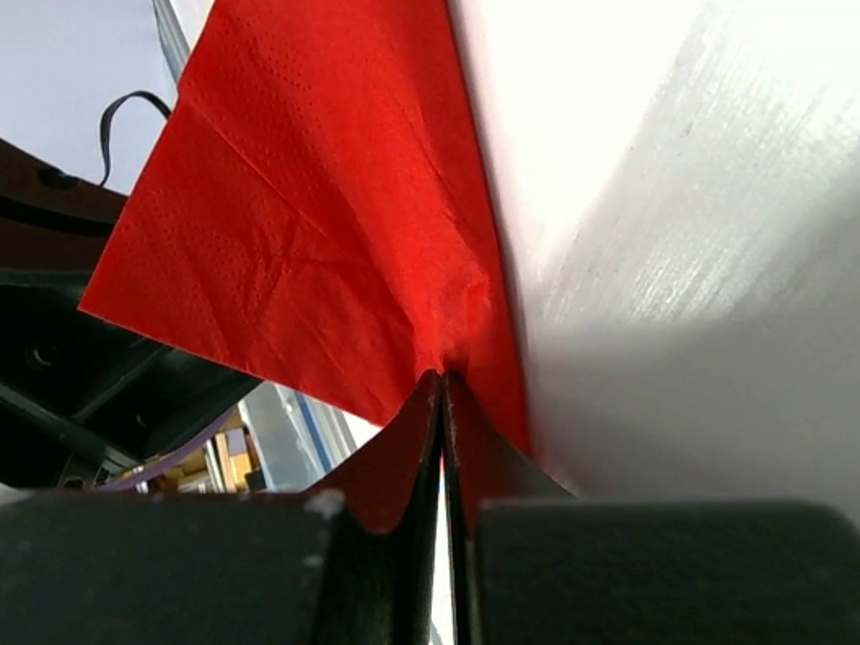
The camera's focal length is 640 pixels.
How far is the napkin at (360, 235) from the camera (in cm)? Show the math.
Physical size ~ 9.2 cm
Opposite edges: (301, 391), (447, 9)
Apparent size = sqrt((447 - 301)**2 + (391 - 9)**2) = 409 px
Distance = focal length * physical size / apparent size = 640 * 9.2 / 409 = 14.4 cm
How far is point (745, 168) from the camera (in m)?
0.072
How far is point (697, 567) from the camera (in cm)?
3.1
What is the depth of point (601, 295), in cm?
10.2
